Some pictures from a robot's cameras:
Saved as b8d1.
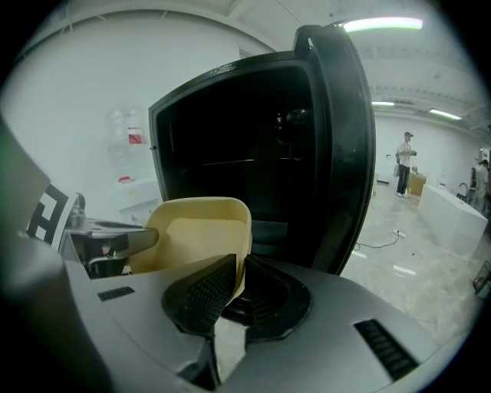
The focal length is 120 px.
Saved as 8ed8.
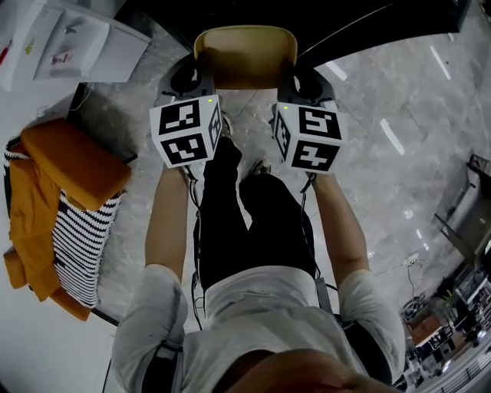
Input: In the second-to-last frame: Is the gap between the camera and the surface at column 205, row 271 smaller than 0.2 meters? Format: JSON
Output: {"value": true}
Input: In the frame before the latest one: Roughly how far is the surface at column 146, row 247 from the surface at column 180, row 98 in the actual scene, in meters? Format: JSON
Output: {"value_m": 0.276}
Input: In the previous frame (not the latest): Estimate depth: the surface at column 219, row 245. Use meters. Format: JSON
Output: {"value_m": 0.143}
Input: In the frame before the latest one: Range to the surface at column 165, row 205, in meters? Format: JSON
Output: {"value_m": 0.154}
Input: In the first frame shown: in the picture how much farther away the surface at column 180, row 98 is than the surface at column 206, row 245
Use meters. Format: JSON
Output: {"value_m": 0.024}
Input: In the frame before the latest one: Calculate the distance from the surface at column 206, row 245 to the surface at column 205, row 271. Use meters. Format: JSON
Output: {"value_m": 0.081}
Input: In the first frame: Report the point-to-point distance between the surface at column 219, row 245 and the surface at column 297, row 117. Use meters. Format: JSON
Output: {"value_m": 0.233}
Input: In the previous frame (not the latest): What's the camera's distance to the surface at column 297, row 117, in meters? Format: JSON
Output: {"value_m": 0.161}
